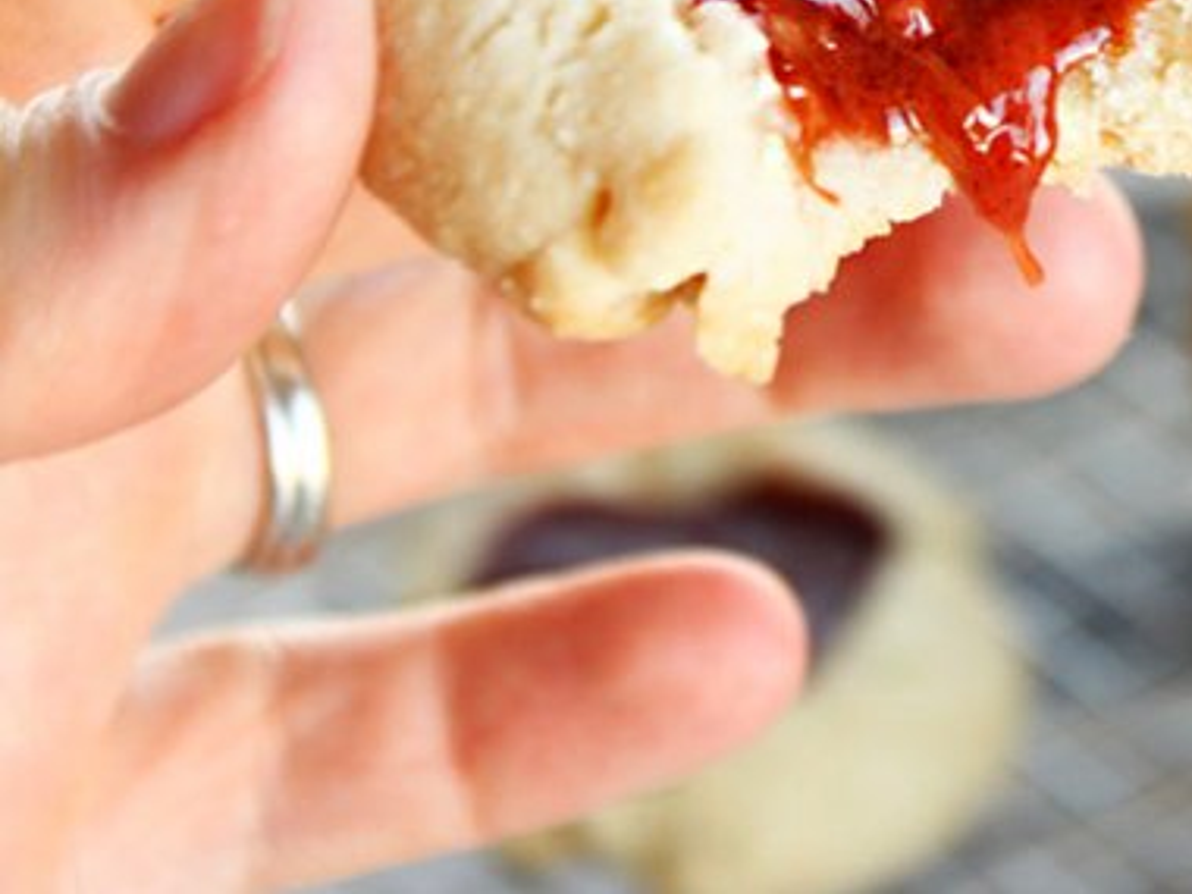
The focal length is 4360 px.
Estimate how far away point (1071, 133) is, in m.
0.235
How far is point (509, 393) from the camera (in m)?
0.306
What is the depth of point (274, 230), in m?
0.219
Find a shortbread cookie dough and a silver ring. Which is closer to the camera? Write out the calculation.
Shortbread cookie dough: at (854, 4), depth ≈ 23.0 cm
Silver ring: at (290, 453), depth ≈ 29.5 cm
Compare the depths: 23.0 < 29.5
Answer: shortbread cookie dough
